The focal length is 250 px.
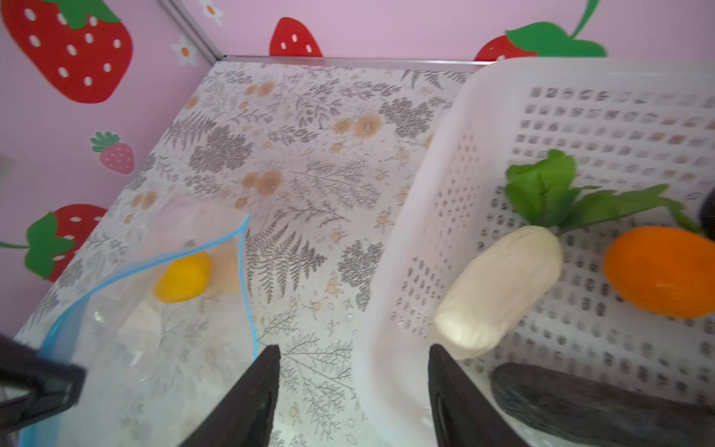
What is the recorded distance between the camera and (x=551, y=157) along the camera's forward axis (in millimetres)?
235

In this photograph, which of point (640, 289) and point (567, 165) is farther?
point (567, 165)

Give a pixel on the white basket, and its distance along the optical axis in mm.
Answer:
[406, 232], 177 mm

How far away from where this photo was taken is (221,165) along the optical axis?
45.6cm

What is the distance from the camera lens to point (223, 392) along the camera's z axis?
0.288 metres

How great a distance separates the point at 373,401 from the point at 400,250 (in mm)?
85

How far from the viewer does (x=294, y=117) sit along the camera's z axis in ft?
1.436

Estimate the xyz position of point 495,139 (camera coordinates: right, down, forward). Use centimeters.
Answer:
(13.8, -7.1, 24.3)

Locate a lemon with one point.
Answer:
(185,276)

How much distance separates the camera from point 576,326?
204 mm

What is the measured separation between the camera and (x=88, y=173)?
1.752 ft

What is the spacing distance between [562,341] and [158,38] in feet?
2.833

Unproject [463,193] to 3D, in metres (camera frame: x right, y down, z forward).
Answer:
(0.099, -0.020, 0.225)

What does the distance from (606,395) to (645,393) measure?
0.153 feet

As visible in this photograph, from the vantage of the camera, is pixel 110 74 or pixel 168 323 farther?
pixel 110 74

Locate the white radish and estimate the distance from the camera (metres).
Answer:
(499, 286), 0.192 metres

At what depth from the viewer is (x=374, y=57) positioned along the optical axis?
0.451 meters

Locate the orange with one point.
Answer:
(661, 271)

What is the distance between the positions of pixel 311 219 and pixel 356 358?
20.9 centimetres

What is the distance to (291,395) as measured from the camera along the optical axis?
0.262 m

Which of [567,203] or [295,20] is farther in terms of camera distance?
[295,20]
